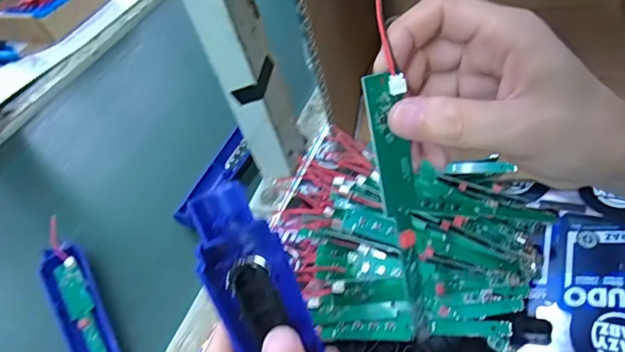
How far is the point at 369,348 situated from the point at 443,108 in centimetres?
22.5

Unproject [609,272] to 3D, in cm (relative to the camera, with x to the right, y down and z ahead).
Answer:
(24.1, 7.9, 36.3)

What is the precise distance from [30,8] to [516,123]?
885 millimetres

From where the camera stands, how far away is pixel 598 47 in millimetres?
638

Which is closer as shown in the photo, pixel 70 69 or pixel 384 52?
pixel 384 52

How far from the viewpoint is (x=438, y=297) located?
14.26 inches

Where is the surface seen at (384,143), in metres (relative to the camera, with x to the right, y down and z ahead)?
(0.034, -0.016, 0.222)

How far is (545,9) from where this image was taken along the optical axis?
631 mm

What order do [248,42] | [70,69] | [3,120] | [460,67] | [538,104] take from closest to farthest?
[538,104] < [460,67] < [248,42] < [3,120] < [70,69]

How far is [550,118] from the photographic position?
19.6cm

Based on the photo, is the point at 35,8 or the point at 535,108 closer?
the point at 535,108

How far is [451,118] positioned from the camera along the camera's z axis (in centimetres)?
20.4

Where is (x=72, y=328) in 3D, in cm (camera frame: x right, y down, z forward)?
(-20.4, 13.1, 47.6)

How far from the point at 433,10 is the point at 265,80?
0.859 ft

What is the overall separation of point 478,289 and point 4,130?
2.243ft

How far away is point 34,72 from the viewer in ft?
2.80

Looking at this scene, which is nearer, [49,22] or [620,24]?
[620,24]

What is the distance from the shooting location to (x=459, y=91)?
0.24 metres

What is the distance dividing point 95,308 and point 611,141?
0.46 meters

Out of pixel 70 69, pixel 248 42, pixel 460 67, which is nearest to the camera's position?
pixel 460 67

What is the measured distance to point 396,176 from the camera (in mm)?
230

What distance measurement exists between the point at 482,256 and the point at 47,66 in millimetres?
781

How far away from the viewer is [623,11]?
589mm
